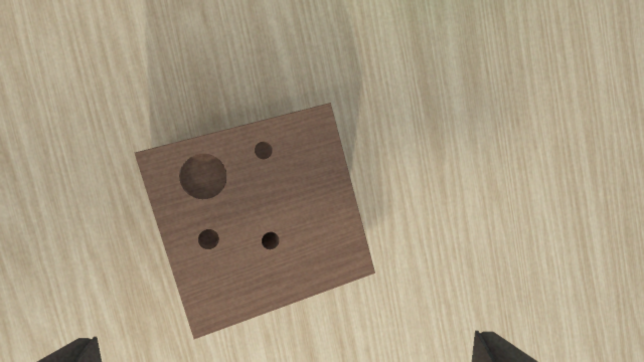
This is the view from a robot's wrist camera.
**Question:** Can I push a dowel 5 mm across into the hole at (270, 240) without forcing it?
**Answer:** Yes.

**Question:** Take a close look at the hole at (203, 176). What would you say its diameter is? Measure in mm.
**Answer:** 23

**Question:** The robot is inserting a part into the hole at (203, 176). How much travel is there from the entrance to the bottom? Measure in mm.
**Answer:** 9

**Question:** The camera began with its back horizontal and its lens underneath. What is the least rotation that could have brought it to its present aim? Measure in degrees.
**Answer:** 15

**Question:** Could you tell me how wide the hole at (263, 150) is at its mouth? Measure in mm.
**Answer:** 9

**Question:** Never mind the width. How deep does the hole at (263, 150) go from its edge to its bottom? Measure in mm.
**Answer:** 6

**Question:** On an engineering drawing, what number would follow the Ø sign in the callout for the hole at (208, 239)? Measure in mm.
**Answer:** 10

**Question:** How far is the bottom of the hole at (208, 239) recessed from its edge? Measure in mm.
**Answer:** 10

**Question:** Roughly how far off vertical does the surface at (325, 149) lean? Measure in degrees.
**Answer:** 90

